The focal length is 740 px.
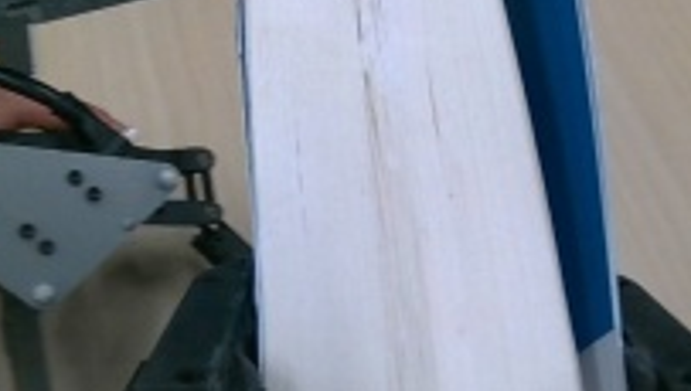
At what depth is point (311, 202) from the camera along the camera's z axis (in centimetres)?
8.9

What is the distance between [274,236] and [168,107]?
1.078 feet

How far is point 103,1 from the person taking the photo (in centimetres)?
143.3

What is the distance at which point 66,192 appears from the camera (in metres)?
0.226

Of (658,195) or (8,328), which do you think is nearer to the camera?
(8,328)

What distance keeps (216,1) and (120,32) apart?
5.7cm

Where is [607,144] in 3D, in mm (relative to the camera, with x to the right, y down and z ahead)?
(133, -25, 379)

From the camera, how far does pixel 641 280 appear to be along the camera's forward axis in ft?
1.112

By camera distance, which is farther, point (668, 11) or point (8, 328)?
point (668, 11)

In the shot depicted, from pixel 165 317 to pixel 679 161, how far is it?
0.263 meters

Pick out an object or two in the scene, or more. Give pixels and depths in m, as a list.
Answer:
- page block (410, 290): 0.084 m

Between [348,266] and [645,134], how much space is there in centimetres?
33.6

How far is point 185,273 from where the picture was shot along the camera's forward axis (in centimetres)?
34.8

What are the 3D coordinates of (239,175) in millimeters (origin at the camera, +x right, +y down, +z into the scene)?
(-53, -10, 377)

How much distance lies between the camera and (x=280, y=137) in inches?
3.68

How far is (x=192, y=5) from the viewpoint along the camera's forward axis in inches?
17.28

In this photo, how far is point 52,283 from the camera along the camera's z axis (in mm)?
224

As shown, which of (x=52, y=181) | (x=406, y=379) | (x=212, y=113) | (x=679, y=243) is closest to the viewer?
(x=406, y=379)
